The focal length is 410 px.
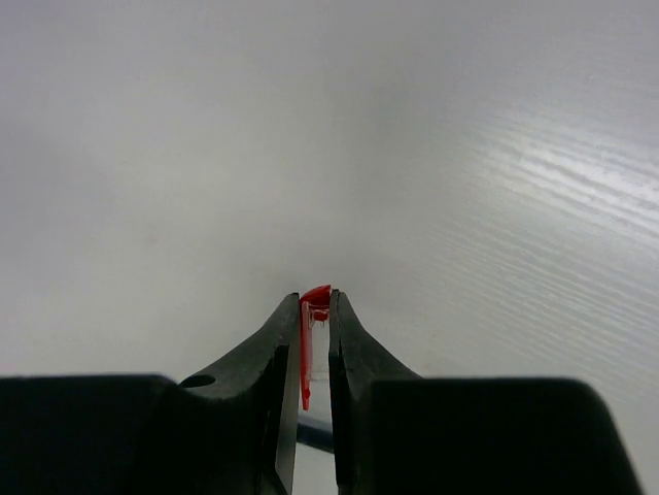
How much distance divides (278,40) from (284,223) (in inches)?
3.84

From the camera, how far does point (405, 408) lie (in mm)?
32

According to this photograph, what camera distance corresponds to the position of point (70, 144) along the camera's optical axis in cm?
25.3

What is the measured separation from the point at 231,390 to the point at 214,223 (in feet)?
0.577

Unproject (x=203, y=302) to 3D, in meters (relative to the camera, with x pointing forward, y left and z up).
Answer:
(0.233, 0.073, -0.030)

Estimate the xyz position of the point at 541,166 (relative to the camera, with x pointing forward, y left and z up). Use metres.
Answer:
(0.187, -0.097, 0.039)

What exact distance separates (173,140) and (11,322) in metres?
0.170

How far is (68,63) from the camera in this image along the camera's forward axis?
0.251 m

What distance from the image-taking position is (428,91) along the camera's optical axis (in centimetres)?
19.8

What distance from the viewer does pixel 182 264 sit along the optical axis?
23.6 centimetres

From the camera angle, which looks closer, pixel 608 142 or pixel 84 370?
pixel 608 142

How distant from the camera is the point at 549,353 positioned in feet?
0.618

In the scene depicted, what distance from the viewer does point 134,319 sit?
0.245m

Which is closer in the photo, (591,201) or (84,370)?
(591,201)

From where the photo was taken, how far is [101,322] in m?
0.251

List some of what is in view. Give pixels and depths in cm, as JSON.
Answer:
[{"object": "small red cap", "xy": [314, 309], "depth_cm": 14.7}]

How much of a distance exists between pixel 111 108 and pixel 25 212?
0.306ft

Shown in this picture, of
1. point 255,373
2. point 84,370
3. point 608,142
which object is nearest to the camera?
point 255,373
